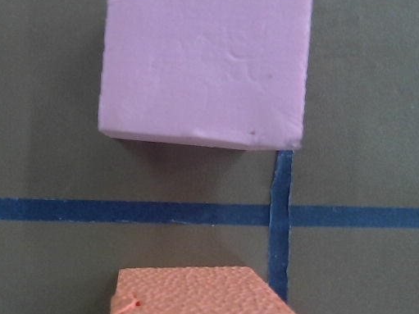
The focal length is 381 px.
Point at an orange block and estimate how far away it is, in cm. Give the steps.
Position in the image: (204, 308)
Edges: (111, 305), (288, 305)
Size in the image = 288 - 111 = 177 px
Physical size ~ 6.0 cm
Depth = focal length * physical size / size in the image = 381 * 6.0 / 177 = 12.9 cm
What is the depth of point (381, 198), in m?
0.179
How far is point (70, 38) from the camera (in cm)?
16.9
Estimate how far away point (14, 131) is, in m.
0.167
